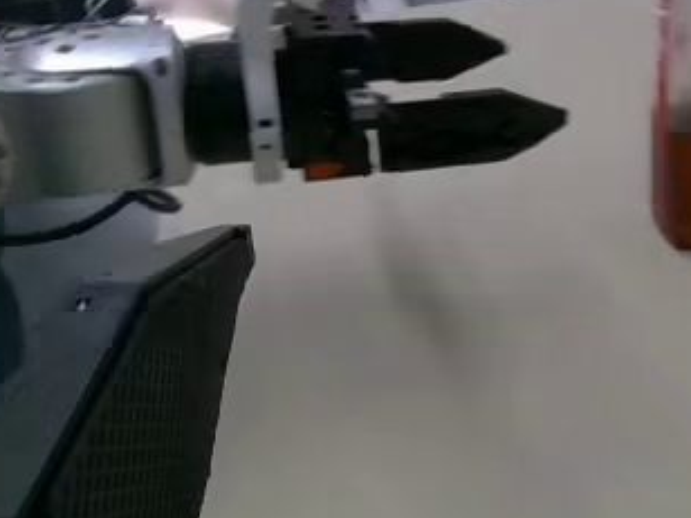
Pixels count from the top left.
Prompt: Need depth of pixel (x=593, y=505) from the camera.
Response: 295mm

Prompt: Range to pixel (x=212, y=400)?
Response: 91mm

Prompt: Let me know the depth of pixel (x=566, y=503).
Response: 298mm

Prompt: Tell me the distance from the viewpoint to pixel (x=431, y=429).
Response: 336mm

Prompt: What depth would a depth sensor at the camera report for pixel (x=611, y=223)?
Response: 424mm

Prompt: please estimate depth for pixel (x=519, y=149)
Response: 343mm

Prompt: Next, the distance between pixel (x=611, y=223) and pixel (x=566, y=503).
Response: 171mm

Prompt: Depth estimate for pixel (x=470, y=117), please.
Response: 330mm

